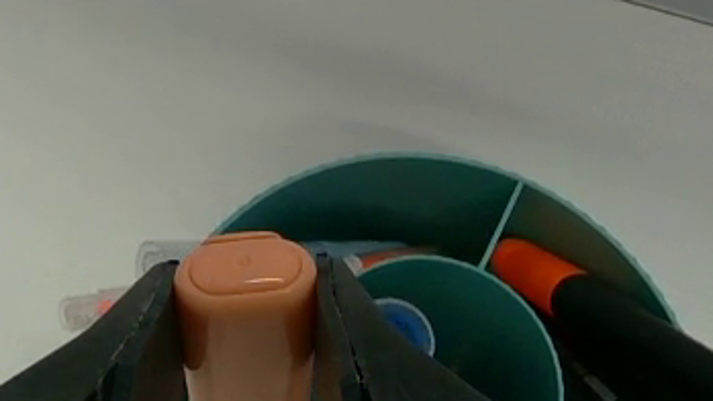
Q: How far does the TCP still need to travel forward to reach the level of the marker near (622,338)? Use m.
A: 0.013 metres
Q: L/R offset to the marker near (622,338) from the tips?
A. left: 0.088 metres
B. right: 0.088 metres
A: B. right: 0.088 metres
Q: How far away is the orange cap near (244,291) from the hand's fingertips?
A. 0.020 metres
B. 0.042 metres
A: A. 0.020 metres
